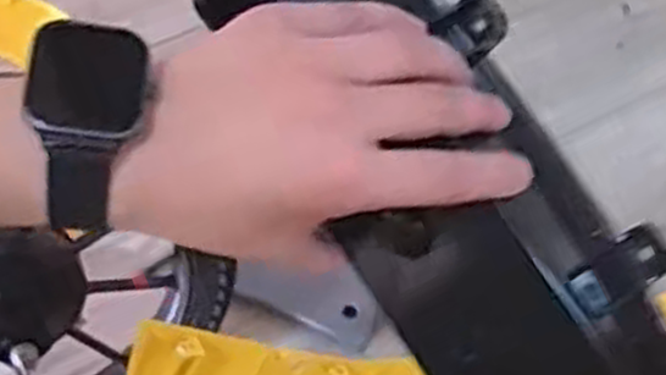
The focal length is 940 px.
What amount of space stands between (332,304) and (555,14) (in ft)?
1.624

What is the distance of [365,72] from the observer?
0.357m

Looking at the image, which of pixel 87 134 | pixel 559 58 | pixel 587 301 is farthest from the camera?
pixel 559 58

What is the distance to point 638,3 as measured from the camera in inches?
46.97

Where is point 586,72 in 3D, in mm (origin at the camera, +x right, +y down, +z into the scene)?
(306, -139, 1121)

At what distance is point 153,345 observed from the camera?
0.563 m

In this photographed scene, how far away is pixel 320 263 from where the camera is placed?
40.4cm

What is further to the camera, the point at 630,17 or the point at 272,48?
the point at 630,17

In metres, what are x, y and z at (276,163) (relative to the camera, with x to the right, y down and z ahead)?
(-0.020, -0.008, 0.336)

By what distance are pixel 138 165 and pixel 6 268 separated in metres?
0.497

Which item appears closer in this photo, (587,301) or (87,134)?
(87,134)

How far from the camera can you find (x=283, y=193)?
341 mm

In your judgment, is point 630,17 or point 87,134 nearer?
point 87,134

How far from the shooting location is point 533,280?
1.234ft

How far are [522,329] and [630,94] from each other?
0.792m

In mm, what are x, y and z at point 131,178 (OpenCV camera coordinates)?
(-71, -3, 346)

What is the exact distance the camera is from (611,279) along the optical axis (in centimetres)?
37.8

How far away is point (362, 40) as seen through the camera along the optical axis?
14.29 inches

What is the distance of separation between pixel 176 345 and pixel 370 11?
274 millimetres

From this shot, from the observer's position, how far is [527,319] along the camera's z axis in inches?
14.86

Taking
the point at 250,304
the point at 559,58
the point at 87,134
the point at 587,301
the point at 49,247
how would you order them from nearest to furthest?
the point at 87,134
the point at 587,301
the point at 49,247
the point at 250,304
the point at 559,58

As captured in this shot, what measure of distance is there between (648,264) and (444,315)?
0.294 ft
